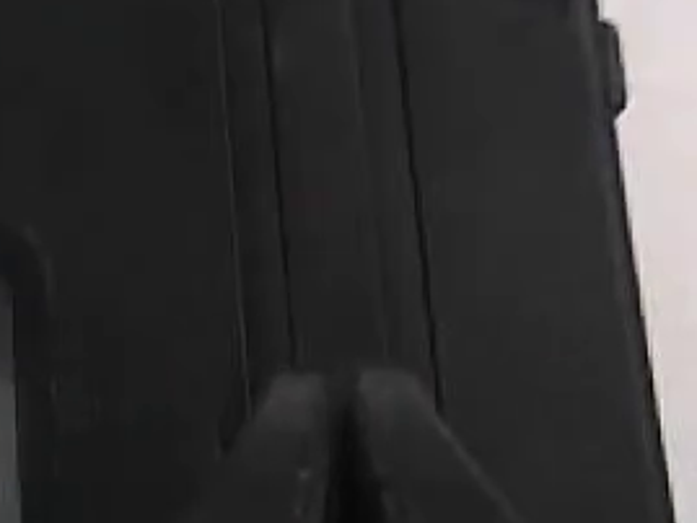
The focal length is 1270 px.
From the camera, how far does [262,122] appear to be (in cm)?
35.4

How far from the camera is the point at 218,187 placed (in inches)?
13.79

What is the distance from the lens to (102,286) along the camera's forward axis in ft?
1.128

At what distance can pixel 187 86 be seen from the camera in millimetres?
354

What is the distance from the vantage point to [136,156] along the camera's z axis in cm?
35.0

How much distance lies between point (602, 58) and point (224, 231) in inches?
4.80

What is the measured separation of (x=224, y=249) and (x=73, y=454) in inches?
2.61

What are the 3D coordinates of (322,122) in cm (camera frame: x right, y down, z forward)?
(-0.7, -3.9, 35.5)

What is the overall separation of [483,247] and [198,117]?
8.7 cm

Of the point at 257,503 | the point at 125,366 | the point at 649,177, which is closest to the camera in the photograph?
the point at 257,503

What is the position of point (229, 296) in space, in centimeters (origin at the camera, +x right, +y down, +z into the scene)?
(-3.2, 0.9, 34.6)

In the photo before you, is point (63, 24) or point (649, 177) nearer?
point (63, 24)

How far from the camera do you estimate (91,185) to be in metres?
0.347

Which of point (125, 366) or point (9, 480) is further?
point (9, 480)

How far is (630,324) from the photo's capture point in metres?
0.356

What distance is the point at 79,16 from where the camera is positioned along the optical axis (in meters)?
0.354

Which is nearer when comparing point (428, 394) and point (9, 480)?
point (428, 394)

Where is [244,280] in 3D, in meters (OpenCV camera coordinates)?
(-0.028, 0.005, 0.347)

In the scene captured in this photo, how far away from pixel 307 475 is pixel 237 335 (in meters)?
0.250

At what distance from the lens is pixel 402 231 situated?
1.158ft

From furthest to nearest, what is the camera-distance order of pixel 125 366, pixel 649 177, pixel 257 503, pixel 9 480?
pixel 649 177
pixel 9 480
pixel 125 366
pixel 257 503

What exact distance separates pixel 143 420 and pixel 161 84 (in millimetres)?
93

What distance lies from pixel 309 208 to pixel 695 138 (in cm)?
15.0
